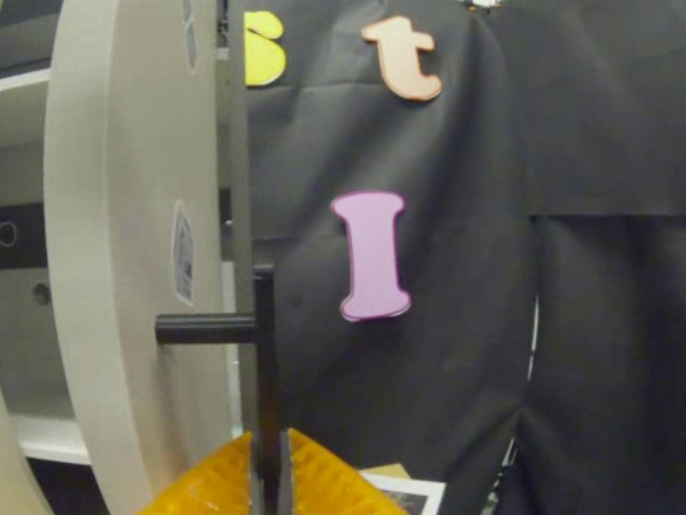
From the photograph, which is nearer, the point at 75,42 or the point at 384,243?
the point at 75,42

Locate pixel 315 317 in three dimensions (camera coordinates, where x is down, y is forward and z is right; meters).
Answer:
(0.156, 0.931, -0.061)

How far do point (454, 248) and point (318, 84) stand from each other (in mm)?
560

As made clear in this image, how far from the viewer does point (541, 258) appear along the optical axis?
3.333ft

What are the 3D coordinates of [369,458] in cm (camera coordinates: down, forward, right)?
(62.8, 101.3, 9.7)

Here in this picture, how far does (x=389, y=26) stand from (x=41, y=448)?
1231 millimetres

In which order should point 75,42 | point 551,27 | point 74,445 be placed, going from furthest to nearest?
point 551,27, point 74,445, point 75,42

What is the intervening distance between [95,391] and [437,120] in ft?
3.390

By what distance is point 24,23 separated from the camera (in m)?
0.338

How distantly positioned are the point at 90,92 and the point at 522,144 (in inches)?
44.93

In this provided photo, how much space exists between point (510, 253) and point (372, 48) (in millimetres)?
695

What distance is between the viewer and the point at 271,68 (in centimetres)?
85.4

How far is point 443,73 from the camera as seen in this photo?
0.976 m

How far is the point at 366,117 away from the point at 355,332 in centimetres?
58.1

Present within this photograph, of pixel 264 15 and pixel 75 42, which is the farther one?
pixel 264 15

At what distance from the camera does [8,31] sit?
339mm

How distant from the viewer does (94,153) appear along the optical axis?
0.084 m

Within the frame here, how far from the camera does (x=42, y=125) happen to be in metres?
0.431

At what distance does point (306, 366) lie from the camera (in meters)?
0.936

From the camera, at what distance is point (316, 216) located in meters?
0.913

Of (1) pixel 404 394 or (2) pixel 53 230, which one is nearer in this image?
(2) pixel 53 230

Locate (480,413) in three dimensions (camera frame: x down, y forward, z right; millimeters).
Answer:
(505, 1076, 426)

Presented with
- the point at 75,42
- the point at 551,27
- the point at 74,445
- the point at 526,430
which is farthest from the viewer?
the point at 526,430
